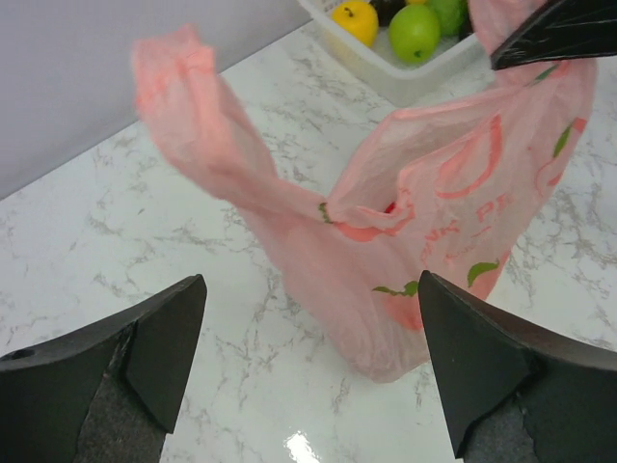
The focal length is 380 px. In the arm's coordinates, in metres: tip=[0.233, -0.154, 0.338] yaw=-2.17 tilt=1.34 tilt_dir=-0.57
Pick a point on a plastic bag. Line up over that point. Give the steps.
Plastic bag: at (468, 168)
Spot straight below the gripper: (347, 373)
Offset right in the image ≈ 0.105 m
Offset up in the image ≈ 0.120 m
Image right, in the arm's axes = (cos(yaw), sin(yaw)) = (cos(-2.17), sin(-2.17)) = (-0.564, -0.826)
Image up, in the arm's axes = (-sin(yaw), cos(yaw)) = (0.826, -0.564)
Move = offset right × image right + offset up × image up = 0.105 × (-0.564, -0.826) + 0.120 × (0.826, -0.564) = (0.040, -0.154) m
Goal = tip + move = (0.233, -0.154) + (0.040, -0.154) = (0.273, -0.308) m
Distance to move = √(0.040² + (-0.154)²) = 0.159 m
Lined up already (within 0.02 m)? 0.159 ≥ 0.02, so no
